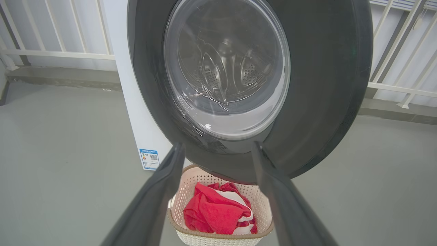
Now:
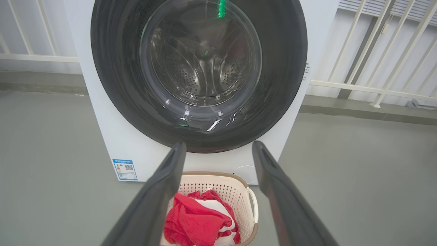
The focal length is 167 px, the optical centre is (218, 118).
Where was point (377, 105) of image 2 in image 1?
[405, 105]
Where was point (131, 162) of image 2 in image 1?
[156, 152]
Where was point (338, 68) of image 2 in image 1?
hidden
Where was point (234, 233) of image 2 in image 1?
[251, 225]
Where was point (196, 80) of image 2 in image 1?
[217, 77]
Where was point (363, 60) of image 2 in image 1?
[391, 57]
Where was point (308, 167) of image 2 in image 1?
[328, 167]
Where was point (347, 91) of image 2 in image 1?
[372, 90]
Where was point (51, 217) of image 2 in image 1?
[83, 199]
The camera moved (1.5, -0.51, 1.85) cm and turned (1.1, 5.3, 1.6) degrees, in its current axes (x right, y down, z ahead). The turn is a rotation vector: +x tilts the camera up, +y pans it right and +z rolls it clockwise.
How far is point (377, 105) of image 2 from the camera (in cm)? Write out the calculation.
Match in image 1: (405, 105)
Lens distortion: too large to triangulate
Estimated depth ≈ 125.1 cm
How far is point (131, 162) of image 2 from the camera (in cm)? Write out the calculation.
Match in image 1: (156, 152)
Lens distortion: small
Corrected for the turn = (156, 152) rotated by (-1.1, -5.3, -1.6) degrees = (139, 159)
Parallax in x = 139 - 131 = 8 px, too small to triangulate
Estimated depth ≈ 53.2 cm
